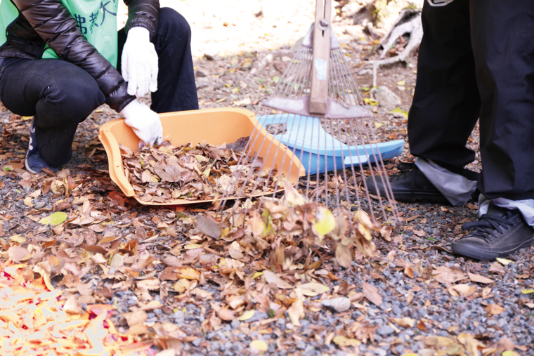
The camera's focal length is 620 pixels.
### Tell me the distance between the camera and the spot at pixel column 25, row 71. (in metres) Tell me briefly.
Somewhere near 1.6 m.

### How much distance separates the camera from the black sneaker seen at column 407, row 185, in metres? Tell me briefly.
Maybe 1.7 m.

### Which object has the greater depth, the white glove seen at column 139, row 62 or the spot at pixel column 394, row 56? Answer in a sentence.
The more distant is the spot at pixel column 394, row 56.

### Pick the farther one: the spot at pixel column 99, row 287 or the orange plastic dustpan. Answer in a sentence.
The orange plastic dustpan is more distant.

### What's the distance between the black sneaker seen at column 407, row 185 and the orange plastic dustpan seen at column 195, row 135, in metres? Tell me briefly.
Around 0.6 m.

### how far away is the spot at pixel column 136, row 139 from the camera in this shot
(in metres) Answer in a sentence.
It's roughly 1.8 m from the lens.

